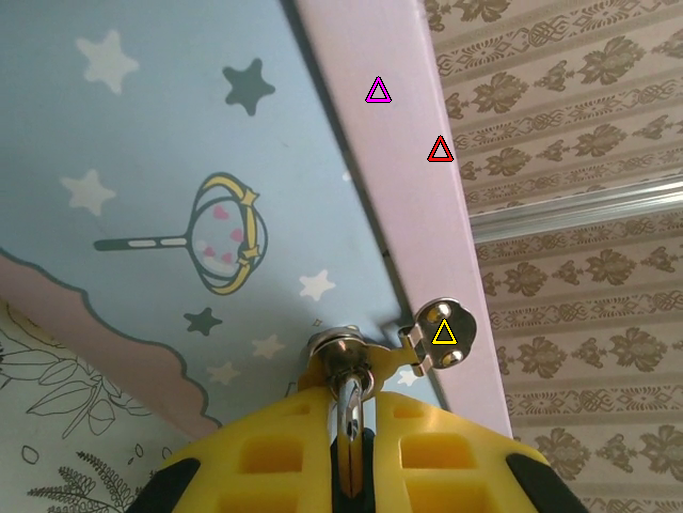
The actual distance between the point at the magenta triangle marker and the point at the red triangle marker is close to 0.013 m.
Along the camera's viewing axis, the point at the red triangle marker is 0.064 m out.
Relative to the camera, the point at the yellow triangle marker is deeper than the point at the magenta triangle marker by 0.025 m.
